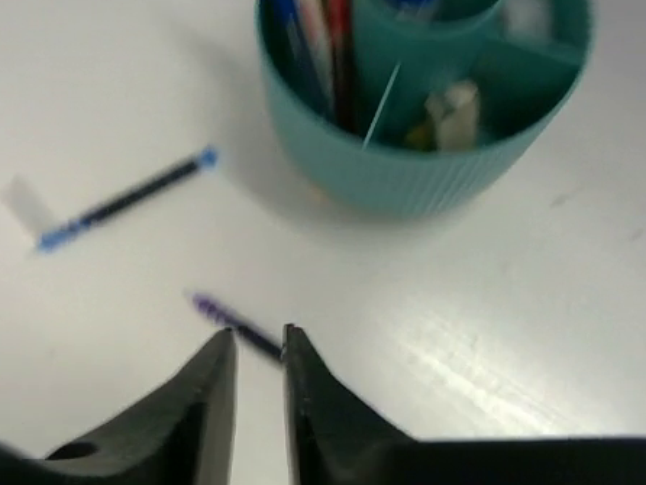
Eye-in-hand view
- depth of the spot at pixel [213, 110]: 35 centimeters
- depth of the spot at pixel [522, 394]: 30 centimeters
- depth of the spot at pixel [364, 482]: 3 centimeters
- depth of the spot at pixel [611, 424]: 30 centimeters
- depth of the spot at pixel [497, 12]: 23 centimeters
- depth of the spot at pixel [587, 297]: 32 centimeters
